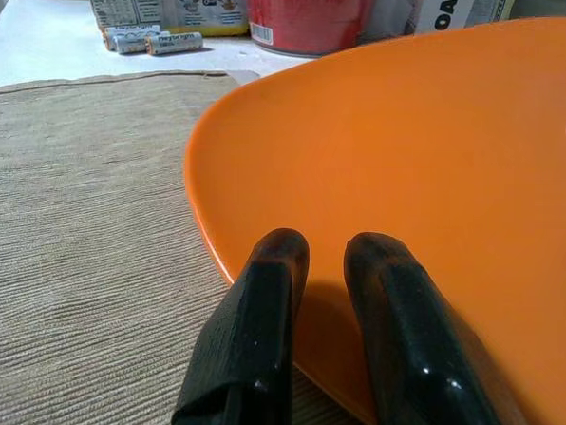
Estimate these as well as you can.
distance from the spot at pixel (x=396, y=314) to the spot at pixel (x=99, y=331) (metres) = 0.079
the spot at pixel (x=135, y=311) depth value (metres) = 0.109
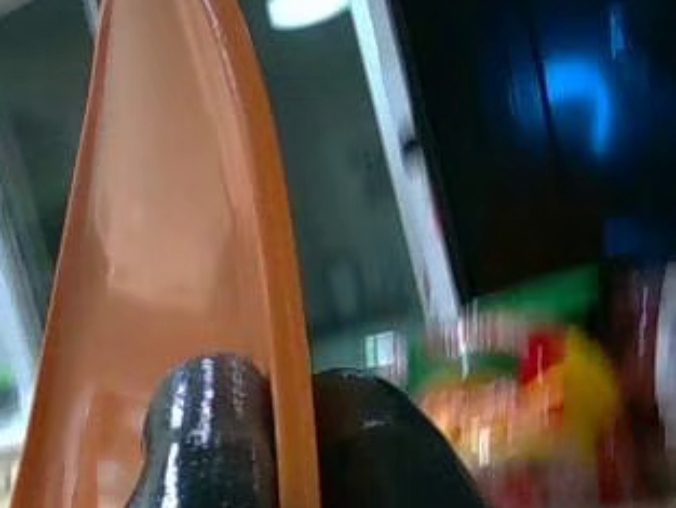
distance from the spot at pixel (x=452, y=264) to the spot at pixel (x=519, y=327) (metres) = 0.097
the spot at pixel (x=519, y=327) depth value (metres) = 0.498
